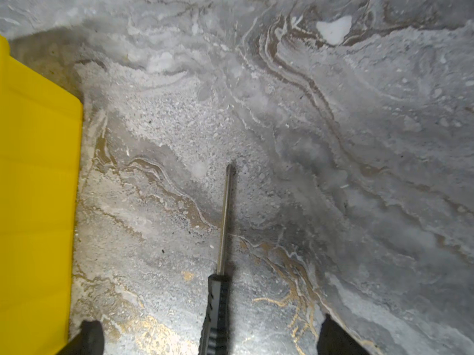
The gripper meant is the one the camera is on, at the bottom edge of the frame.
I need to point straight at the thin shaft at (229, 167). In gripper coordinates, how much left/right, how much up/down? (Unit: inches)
Right: 0.3 in, then up: 1.3 in
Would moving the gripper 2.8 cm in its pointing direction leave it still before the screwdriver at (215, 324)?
Yes
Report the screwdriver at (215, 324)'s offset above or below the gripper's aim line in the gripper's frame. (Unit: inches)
Down: 1.8 in
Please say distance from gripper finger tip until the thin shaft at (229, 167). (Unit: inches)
~4.1 in
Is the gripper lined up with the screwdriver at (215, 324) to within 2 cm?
No
